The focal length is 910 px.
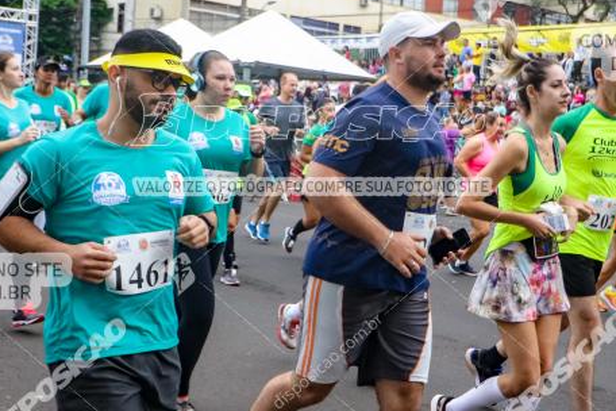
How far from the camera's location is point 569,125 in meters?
5.18

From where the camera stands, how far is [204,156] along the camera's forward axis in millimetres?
5088

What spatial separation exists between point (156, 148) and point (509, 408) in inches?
88.2

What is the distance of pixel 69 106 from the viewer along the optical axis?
7738 mm

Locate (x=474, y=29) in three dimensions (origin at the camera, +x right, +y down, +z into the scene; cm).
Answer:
(438, -463, 2367)

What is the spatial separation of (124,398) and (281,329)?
2.71 metres

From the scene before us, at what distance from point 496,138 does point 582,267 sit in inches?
245

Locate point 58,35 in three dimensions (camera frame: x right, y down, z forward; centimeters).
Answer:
(-1128, -768, 4090)

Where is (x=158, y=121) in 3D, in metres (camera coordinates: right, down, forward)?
(-0.49, -0.28, 2.95)

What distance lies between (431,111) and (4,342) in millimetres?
3783

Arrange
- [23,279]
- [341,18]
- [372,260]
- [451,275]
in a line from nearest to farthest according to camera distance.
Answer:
[372,260] < [23,279] < [451,275] < [341,18]

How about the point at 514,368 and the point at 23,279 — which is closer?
the point at 514,368

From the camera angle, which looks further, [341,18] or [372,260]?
[341,18]

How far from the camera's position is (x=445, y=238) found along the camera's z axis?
370 centimetres

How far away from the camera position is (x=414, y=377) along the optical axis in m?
3.41

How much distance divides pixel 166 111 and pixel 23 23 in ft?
67.3

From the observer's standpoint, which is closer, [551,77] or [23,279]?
[551,77]

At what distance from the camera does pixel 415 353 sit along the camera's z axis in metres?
3.41

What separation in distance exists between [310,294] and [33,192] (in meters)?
1.21

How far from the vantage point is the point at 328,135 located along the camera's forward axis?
3423mm

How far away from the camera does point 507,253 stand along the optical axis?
433cm

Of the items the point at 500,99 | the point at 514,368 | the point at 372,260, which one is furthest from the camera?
the point at 500,99

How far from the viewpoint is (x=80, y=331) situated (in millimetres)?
2786
